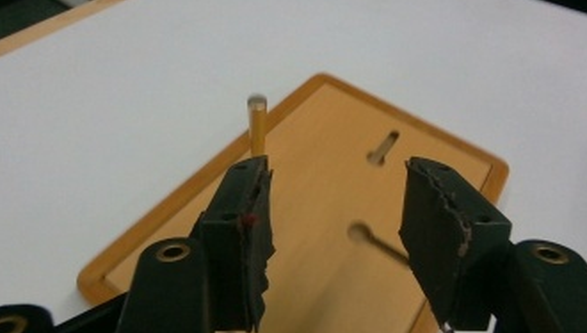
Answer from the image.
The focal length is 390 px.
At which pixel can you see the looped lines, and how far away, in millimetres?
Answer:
Not visible.
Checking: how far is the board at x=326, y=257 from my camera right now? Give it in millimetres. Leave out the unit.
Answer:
155
